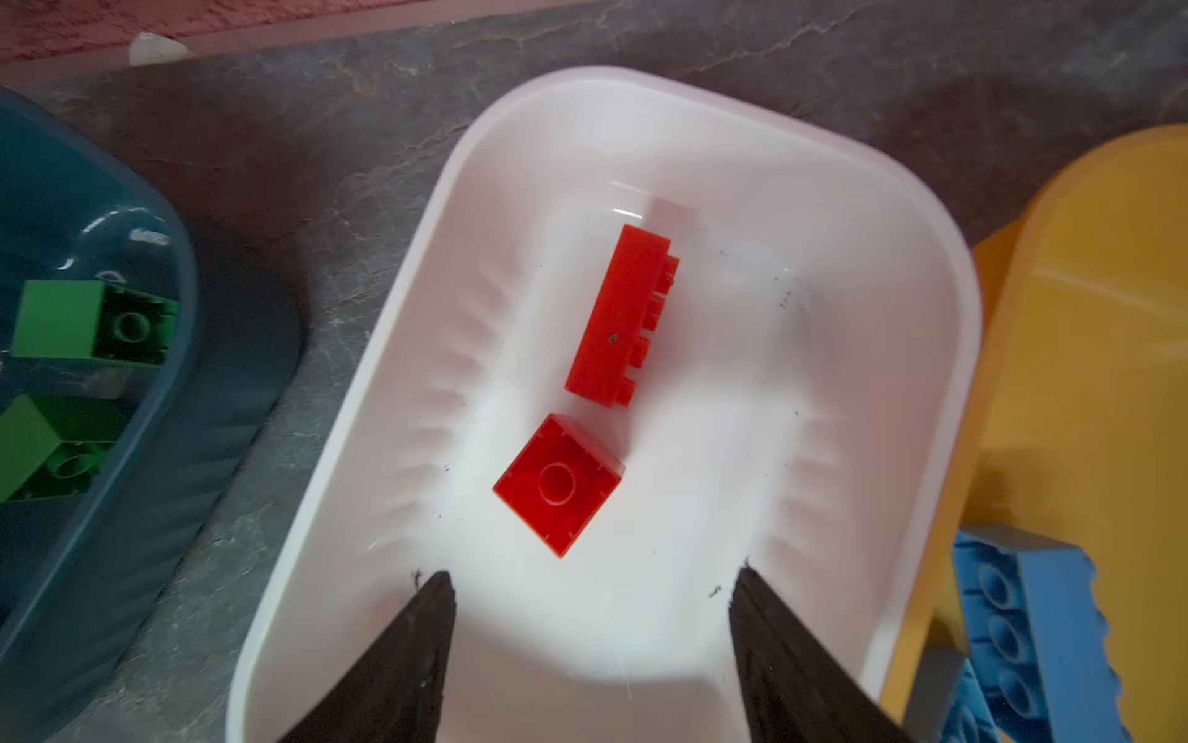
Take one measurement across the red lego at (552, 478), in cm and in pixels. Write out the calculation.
Real size ≈ 3.1 cm
Opposite edges: (520, 453), (595, 511)
Size in pixels = √((595 - 520)² + (511 - 453)²) = 95 px
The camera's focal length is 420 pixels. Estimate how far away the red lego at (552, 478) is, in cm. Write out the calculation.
Distance from the camera = focal length × real size / size in pixels = 420 × 3.1 / 95 = 13.7 cm
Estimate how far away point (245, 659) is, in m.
0.121
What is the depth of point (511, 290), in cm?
18.6
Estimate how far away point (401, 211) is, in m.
0.206
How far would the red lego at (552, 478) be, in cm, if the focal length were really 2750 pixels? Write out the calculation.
Distance from the camera = focal length × real size / size in pixels = 2750 × 3.1 / 95 = 89.7 cm
